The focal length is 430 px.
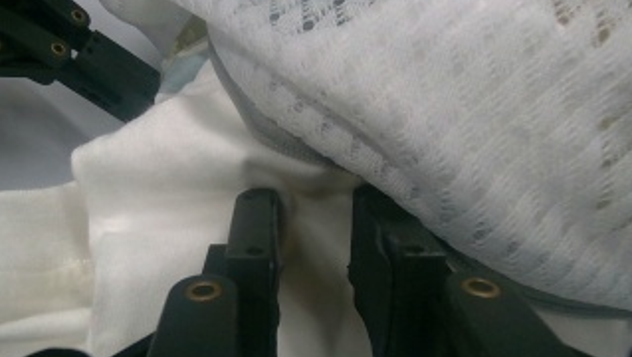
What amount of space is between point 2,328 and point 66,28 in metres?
0.122

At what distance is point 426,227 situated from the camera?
9.5 cm

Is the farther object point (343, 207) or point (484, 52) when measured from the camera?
point (343, 207)

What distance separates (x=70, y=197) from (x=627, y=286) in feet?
0.523

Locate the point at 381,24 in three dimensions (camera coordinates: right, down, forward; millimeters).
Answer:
(12, -30, 86)

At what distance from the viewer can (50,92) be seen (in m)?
0.219

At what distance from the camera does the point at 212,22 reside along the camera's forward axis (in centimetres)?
9.3

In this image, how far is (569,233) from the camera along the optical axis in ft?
0.295

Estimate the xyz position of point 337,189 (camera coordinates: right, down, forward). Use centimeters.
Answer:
(0.6, 0.3, 11.6)

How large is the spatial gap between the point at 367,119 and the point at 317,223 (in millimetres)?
43

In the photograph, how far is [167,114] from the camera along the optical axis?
4.60 inches

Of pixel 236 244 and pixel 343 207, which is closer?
pixel 236 244

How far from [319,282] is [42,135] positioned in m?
0.169

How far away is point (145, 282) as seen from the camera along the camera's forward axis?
105 millimetres

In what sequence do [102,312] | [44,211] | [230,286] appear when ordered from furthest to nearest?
[44,211], [102,312], [230,286]

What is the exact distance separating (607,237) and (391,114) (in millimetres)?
51

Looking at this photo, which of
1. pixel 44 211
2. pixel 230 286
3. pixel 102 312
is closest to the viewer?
pixel 230 286

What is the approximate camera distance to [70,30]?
0.566ft

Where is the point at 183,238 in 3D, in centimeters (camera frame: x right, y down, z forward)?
(-3.6, 1.6, 11.3)

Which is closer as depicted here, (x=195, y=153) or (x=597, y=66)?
(x=597, y=66)

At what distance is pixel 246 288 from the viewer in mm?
74

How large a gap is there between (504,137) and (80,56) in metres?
0.166

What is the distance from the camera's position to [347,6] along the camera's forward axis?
0.088 meters
